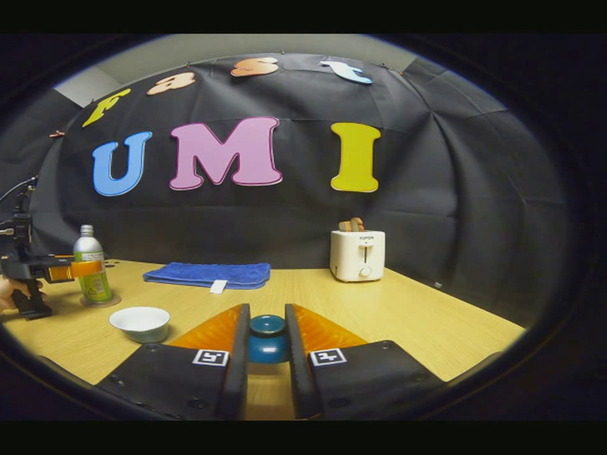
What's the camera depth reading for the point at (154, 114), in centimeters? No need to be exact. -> 49 centimeters
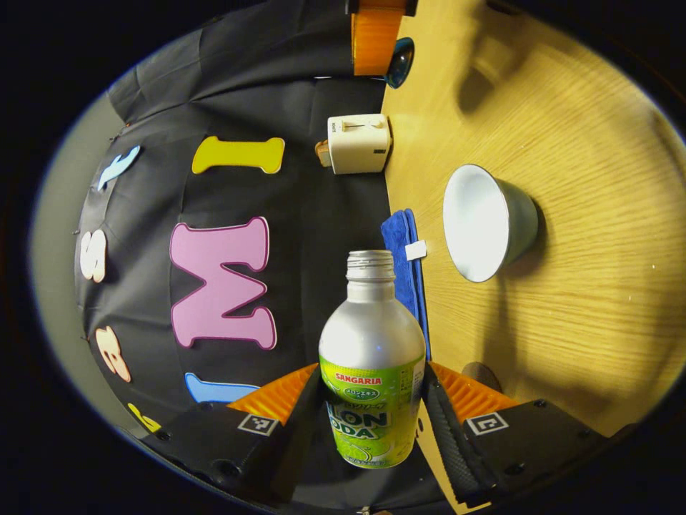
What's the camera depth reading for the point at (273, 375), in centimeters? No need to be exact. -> 40 centimeters
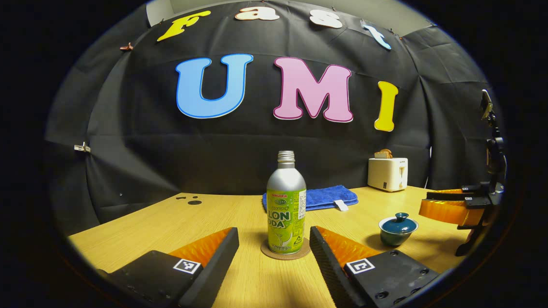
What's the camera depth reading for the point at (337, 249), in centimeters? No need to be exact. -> 9 centimeters
